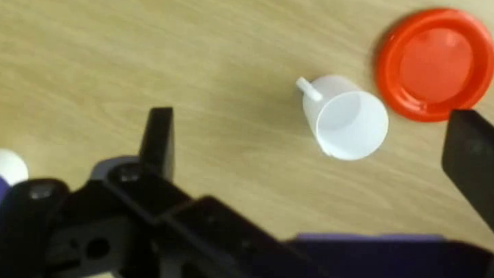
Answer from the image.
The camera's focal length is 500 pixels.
Input: If a hook dragged the plate at [435, 65] horizontally until it reached the nearer side edge of the picture, would it move left or right?
Output: right
Input: Is the right half of the image free of the part of the plate at [435, 65]?
Output: no
Input: After a quarter turn to the left, which edge would the mug at [350, 125] be closer to, the top or bottom?
Output: top
